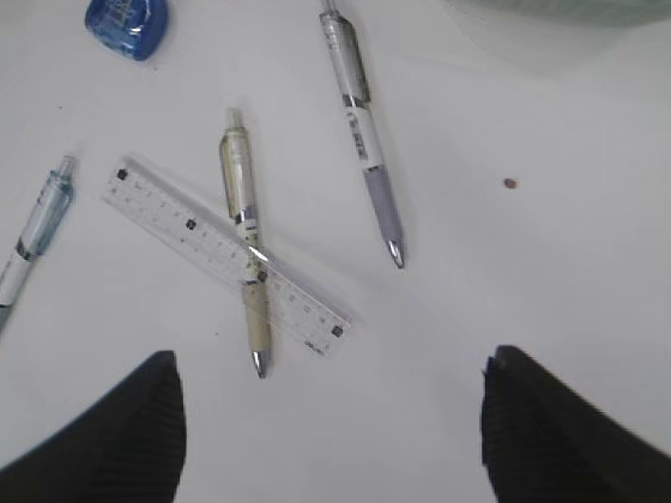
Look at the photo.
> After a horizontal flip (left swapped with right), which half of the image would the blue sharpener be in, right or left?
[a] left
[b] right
[b] right
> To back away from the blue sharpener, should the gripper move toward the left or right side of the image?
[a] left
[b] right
[b] right
